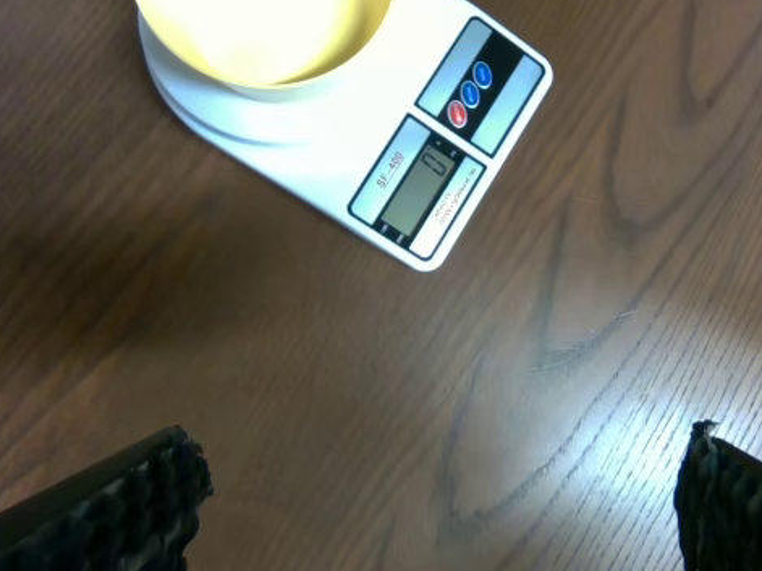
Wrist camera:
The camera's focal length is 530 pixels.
Give the horizontal offset in the image from the fingertips to the white kitchen scale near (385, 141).
1: 0.033 m to the left
2: 0.033 m to the right
1: 0.033 m to the left
How much more forward travel do the fingers need to be level with the blue MODE button near (482, 71)?
1: 0.262 m
2: 1.232 m
3: 0.568 m
1: 0.262 m
Camera-to-white kitchen scale range?
1: 0.298 m
2: 0.137 m
1: 0.298 m
In this wrist-cam shot, is the blue MODE button near (482, 71) right of the fingers?
1: Yes
2: No
1: Yes
